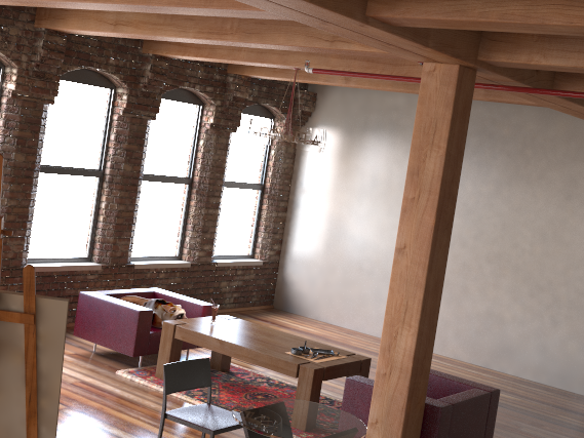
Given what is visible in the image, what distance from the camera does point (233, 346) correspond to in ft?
26.4

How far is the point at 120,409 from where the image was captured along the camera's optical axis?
7553 mm

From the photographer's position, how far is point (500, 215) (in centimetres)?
1108

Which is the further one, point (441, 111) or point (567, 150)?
point (567, 150)

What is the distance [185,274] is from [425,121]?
5.75m

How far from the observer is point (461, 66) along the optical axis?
249 inches

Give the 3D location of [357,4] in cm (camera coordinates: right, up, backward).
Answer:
(36, 119, -497)

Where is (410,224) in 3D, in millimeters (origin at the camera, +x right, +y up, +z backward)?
(849, -36, -6511)

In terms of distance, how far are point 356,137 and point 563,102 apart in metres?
4.70

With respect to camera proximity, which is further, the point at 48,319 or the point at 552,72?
the point at 552,72

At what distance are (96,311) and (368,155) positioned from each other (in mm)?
4717

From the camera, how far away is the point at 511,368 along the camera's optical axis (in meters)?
10.9

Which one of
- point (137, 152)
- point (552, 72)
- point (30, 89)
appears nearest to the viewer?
point (552, 72)

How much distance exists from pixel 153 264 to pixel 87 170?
1496 millimetres

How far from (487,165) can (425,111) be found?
4960 millimetres

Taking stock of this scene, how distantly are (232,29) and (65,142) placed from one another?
3183 millimetres

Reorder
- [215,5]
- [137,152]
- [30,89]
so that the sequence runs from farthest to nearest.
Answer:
[137,152], [30,89], [215,5]

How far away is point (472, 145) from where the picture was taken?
37.1ft

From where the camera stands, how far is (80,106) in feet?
32.9

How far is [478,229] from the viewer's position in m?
11.2

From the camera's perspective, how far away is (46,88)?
936 centimetres

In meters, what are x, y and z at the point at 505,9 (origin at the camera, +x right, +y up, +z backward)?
(1.08, 1.06, -4.54)

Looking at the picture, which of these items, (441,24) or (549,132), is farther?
(549,132)
